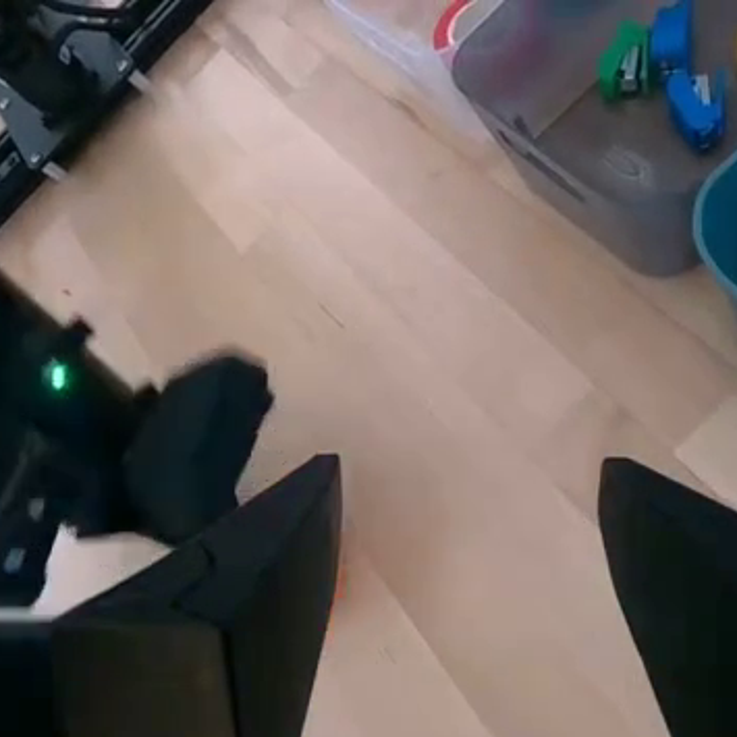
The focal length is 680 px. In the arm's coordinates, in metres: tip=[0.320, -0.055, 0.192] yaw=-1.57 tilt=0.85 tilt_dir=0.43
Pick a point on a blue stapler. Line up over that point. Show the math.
Blue stapler: at (696, 96)
Spot straight below the gripper: (654, 588)
Error right in the image ≈ 0.052 m
Error up in the image ≈ 0.226 m
Image right, in the arm's axes = (cos(yaw), sin(yaw)) = (cos(-1.57), sin(-1.57)) = (0.001, -1.000)
Image up, in the arm's axes = (-sin(yaw), cos(yaw)) = (1.000, 0.001)
Move = error right · image right + error up · image up = 0.052 · (0.001, -1.000) + 0.226 · (1.000, 0.001) = (0.226, -0.052) m
Target = tip + move = (0.320, -0.055) + (0.226, -0.052) = (0.546, -0.107) m
Length of the move = √(0.226² + (-0.052)²) = 0.232 m
Lined up before moving (within 0.02 m)? 0.232 ≥ 0.02, so no
